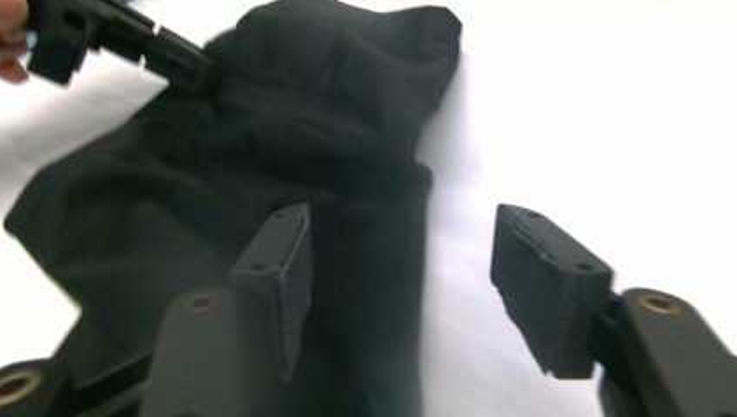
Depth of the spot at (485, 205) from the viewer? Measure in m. Around 0.182 m.
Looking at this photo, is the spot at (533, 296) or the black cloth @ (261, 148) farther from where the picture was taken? The black cloth @ (261, 148).
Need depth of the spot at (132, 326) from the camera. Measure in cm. Around 15.8 cm.
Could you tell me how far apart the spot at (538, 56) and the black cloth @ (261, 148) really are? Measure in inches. Around 7.3 in.
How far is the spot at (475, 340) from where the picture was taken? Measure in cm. Around 14.7 cm.
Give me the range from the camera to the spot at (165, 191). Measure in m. Around 0.200 m.
